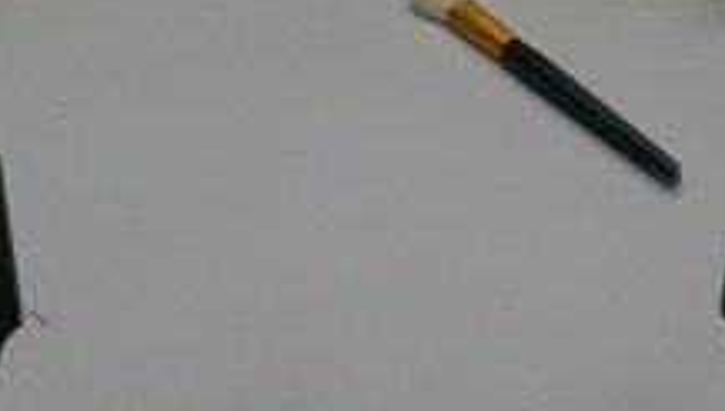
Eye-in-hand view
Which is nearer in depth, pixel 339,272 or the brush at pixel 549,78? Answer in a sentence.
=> Pretty sure it's pixel 339,272.
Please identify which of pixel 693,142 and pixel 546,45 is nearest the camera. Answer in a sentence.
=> That would be pixel 693,142.
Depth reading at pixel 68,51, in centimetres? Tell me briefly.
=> Looks like 33.9 cm.
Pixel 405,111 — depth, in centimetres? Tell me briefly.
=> Looks like 30.2 cm.
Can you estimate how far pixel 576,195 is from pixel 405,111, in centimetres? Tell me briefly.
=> Straight line: 7.9 cm.
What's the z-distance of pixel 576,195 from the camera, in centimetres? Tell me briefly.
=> 26.2 cm, roughly.
